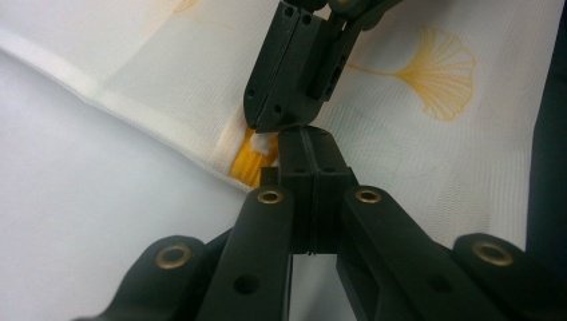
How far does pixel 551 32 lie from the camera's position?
0.141m

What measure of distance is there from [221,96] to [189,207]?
1.89 inches

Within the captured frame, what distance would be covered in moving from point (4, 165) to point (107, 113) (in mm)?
46

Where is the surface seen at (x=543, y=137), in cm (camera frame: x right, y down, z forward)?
(10.4, -1.0, 11.6)

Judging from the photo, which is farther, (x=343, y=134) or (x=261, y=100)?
(x=343, y=134)

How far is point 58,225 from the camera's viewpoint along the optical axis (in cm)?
10.8

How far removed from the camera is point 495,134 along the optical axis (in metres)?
0.116

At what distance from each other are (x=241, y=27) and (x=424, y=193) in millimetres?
115

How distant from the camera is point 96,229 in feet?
0.351

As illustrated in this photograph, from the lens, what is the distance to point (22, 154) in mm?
125

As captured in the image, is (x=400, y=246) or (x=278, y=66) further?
(x=278, y=66)

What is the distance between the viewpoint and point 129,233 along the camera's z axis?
10.6 cm

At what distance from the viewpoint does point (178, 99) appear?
0.126 metres

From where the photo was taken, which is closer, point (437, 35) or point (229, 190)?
point (229, 190)

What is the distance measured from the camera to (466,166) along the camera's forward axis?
0.110m

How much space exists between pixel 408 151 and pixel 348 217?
69mm

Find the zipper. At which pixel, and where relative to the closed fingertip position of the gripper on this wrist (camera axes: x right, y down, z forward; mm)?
(250,161), offset (-21, -2, -11)

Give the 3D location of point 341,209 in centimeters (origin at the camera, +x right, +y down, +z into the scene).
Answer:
(1.2, 1.0, 6.1)
